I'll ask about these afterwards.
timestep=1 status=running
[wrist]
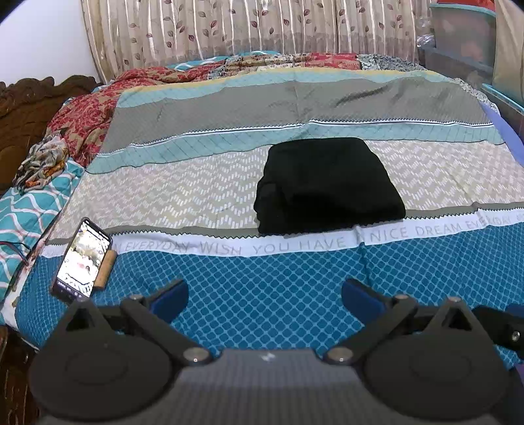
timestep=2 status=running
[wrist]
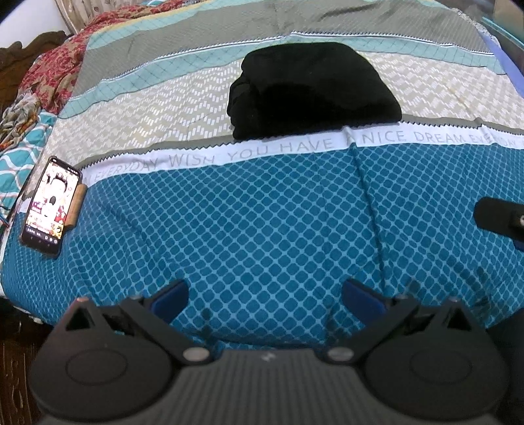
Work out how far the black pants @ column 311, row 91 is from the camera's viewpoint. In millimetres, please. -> Approximately 241 millimeters.
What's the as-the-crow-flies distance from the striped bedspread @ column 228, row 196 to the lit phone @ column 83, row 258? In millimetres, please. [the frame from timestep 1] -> Approximately 278 millimeters.
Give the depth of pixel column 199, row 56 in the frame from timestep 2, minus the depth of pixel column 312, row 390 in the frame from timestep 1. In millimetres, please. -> 401 millimeters.
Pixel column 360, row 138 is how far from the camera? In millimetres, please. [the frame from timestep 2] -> Approximately 262 millimeters.
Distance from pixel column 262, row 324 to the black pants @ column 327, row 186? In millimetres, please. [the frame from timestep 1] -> Approximately 192 millimeters.
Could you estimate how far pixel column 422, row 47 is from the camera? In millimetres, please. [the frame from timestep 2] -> Approximately 387 millimeters.
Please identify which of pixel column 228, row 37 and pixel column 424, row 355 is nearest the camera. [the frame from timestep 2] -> Pixel column 424, row 355.
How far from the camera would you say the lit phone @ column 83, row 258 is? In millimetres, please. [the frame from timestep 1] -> Approximately 309 millimeters.
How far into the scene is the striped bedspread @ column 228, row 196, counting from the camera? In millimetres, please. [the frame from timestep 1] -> Approximately 427 millimeters.
